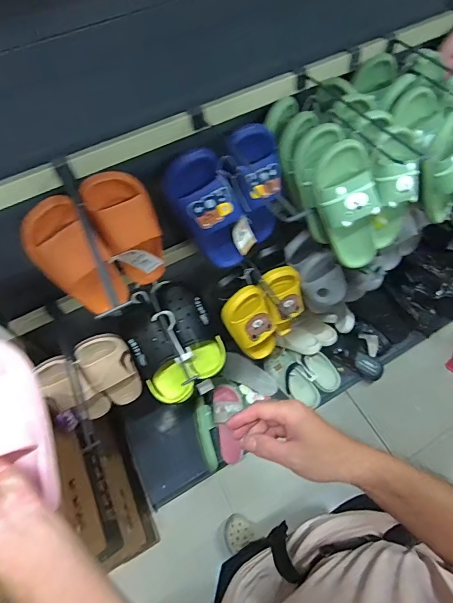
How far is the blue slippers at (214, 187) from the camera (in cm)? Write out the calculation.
Opposite edges: (190, 151), (241, 264)
Real size ≈ 24.6 cm
Apparent size = √((241 − 190)² + (264 − 151)²) = 124 px
Focal length ≈ 370 px
Depth = focal length × real size / apparent size = 370 × 24.6 / 124 = 73.4 cm
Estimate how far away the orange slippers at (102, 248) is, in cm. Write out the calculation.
Opposite edges: (97, 173), (97, 317)
Real size ≈ 26.7 cm
Apparent size = 317 − 173 = 144 px
Depth = focal length × real size / apparent size = 370 × 26.7 / 144 = 68.6 cm
